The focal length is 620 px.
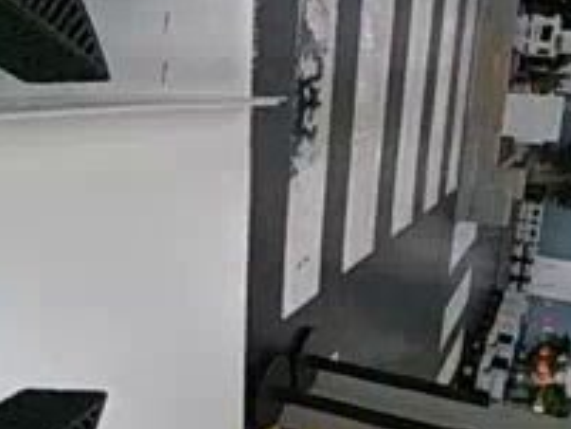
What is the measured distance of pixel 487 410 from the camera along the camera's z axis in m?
2.902

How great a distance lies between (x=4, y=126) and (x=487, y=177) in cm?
719.2

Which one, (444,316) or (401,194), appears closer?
(401,194)

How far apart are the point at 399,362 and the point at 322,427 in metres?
2.484

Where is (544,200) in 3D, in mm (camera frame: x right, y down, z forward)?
(5854, -322, 13606)

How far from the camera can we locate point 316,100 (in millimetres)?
2661

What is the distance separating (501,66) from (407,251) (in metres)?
3.517

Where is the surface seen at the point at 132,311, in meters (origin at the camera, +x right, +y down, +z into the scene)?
(-0.119, 0.076, 0.486)

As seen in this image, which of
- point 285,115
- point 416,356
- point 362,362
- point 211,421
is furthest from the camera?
point 416,356

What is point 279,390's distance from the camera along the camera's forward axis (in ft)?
8.430

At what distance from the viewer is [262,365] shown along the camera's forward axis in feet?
8.357

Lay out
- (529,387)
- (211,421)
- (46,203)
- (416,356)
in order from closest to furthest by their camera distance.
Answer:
(46,203) < (211,421) < (416,356) < (529,387)

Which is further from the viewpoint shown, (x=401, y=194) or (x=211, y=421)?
(x=401, y=194)

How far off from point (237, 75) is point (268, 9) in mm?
1696

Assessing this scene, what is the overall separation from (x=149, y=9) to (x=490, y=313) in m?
11.745

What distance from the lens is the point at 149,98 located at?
472mm

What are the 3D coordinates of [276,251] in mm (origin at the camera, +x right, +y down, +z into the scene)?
(-31, 152, 2524)

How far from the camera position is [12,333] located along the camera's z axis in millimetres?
383

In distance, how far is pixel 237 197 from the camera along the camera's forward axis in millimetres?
611

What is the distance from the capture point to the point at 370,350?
412.5 centimetres

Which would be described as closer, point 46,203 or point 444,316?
point 46,203

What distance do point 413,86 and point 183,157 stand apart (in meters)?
3.806

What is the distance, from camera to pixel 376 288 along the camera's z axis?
4037mm
